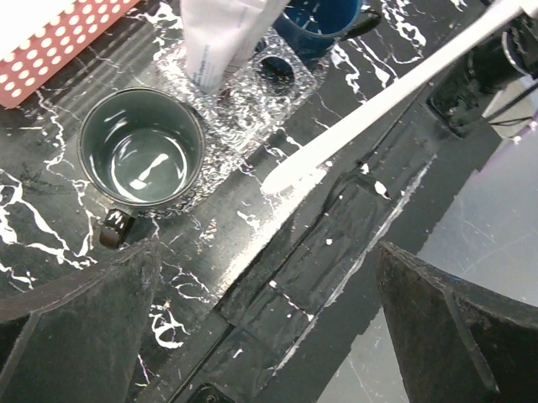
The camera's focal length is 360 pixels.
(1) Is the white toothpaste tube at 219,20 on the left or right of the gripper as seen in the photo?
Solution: left
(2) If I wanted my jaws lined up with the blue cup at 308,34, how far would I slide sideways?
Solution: right: 35 mm
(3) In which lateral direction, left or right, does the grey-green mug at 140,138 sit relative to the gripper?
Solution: left
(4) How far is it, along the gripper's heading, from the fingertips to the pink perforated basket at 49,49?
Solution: 211 mm
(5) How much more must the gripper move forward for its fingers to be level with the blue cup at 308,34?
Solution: 236 mm
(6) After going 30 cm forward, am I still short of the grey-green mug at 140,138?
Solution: no
